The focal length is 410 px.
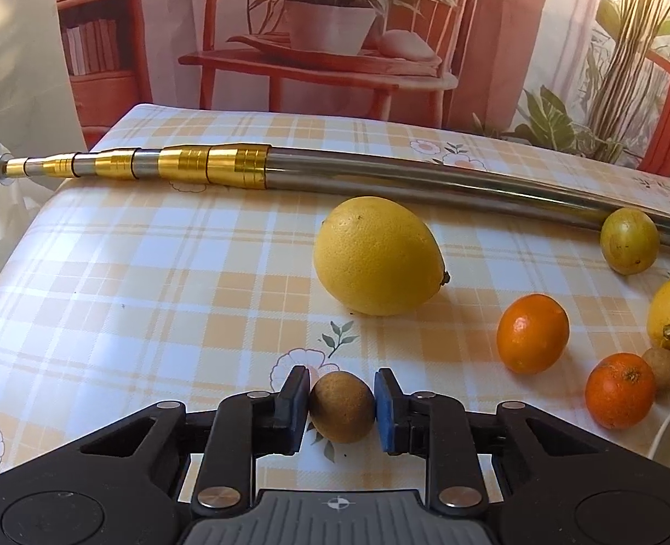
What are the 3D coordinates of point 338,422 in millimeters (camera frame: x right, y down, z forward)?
(1, 49, 130)

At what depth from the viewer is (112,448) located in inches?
2.98

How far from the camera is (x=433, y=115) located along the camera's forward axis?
65.5cm

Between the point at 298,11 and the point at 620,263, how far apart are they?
22.30 inches

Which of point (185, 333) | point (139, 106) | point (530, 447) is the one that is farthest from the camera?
point (139, 106)

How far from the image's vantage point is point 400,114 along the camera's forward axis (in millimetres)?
657

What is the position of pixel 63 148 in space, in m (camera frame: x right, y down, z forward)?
(-0.710, -0.326, 0.871)

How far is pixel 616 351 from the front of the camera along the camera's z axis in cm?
20.0

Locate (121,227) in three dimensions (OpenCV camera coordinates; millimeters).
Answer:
(-139, -30, 242)

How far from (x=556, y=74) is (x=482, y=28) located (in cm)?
15.0

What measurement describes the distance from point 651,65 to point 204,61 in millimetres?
782

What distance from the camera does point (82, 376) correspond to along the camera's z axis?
6.61 inches

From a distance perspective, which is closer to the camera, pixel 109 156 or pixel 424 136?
pixel 109 156

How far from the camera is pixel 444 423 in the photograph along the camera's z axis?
0.088 metres

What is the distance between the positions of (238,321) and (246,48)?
56.9 centimetres

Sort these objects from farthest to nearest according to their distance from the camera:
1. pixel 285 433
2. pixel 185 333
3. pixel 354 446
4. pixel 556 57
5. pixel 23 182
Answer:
pixel 556 57, pixel 23 182, pixel 185 333, pixel 354 446, pixel 285 433

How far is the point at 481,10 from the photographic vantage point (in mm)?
511

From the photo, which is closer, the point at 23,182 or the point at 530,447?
the point at 530,447

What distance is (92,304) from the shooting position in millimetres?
199

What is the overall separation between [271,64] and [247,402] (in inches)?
25.46

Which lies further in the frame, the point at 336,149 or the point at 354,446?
the point at 336,149

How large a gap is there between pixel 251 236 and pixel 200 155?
0.073 m

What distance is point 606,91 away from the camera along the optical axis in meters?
0.551
